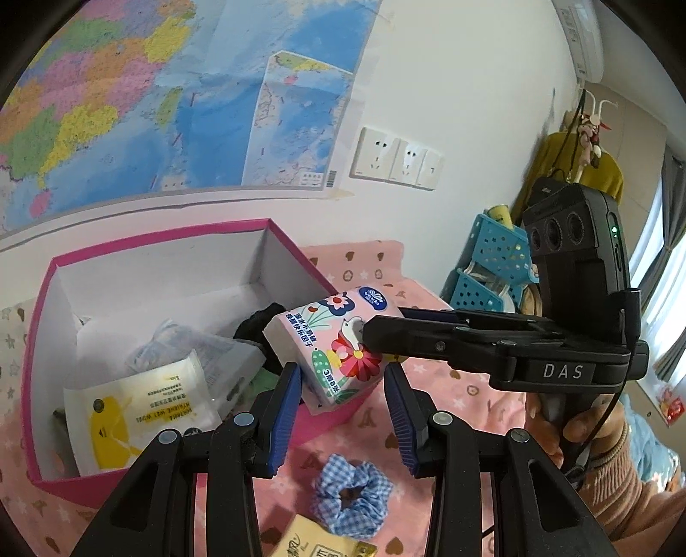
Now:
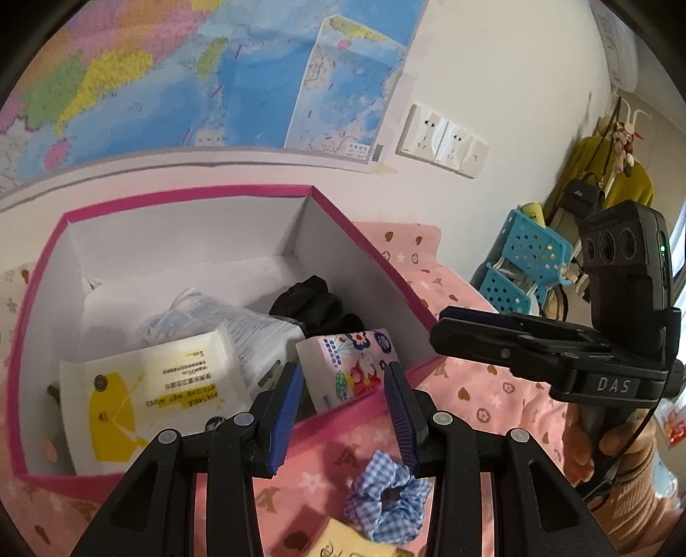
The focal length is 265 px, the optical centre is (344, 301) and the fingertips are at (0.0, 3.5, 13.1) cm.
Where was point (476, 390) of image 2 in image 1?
[439, 395]
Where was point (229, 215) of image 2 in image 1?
[196, 252]
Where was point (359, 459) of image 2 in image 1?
[322, 463]
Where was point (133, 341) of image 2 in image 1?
[122, 370]
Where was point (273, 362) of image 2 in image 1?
[237, 379]
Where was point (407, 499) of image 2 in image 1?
[367, 497]
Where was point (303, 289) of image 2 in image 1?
[261, 315]
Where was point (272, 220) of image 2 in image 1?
[235, 253]
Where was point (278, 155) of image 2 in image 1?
[237, 192]
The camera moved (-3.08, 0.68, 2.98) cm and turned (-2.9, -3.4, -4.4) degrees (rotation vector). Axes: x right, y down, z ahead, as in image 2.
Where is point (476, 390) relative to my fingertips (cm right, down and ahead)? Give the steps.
In image 1: (439, 395)
Lens distortion: too large to triangulate
Depth ≈ 28.4 cm
Right of the camera ≈ 16.4 cm
Down from the camera ≈ 11.0 cm
Offset = (right, down, depth) - fingertips = (16.4, 11.0, 28.4) - (0.0, 3.5, 13.1) = (16.4, 7.5, 15.3) cm
Between the fingers? no
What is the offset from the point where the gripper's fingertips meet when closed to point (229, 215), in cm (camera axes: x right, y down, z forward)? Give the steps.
In image 1: (196, 252)
Lens distortion: too large to triangulate
Depth ≈ 26.0 cm
Right of the camera ≈ -12.6 cm
Down from the camera ≈ -9.5 cm
Offset = (right, down, depth) - fingertips = (-12.6, -9.5, 26.0) - (0.0, 3.5, 13.1) = (-12.6, -13.0, 12.9) cm
Between the fingers? no
